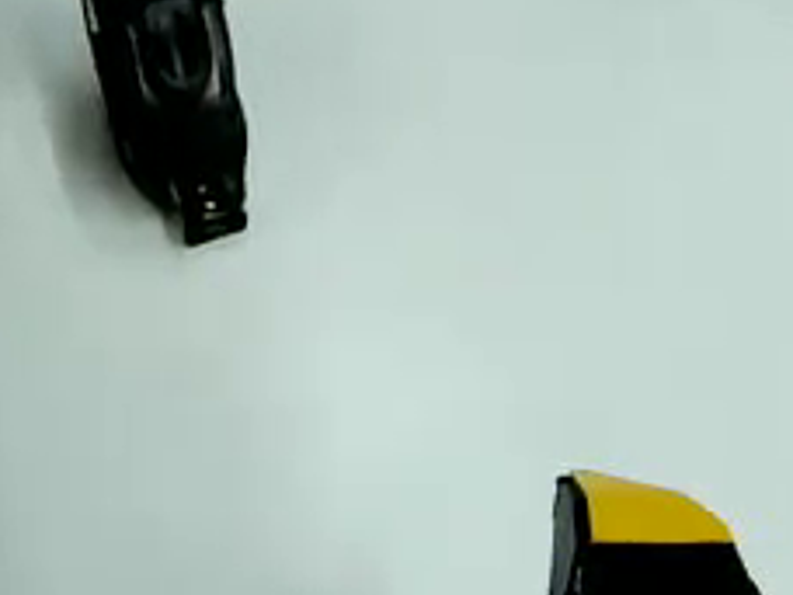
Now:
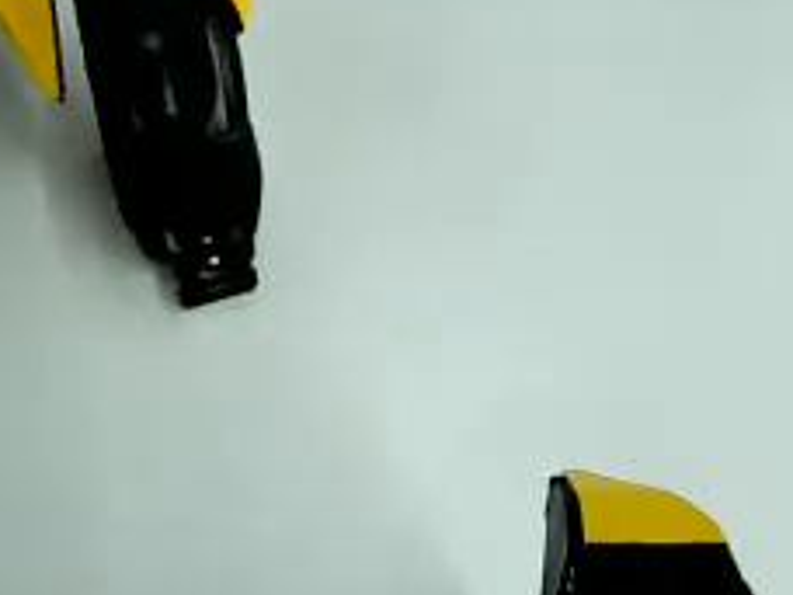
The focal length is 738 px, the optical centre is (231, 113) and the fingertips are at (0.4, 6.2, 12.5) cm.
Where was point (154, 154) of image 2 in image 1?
[157, 121]
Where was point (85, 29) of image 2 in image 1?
[90, 16]
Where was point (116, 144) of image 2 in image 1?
[120, 113]
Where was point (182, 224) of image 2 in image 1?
[191, 176]
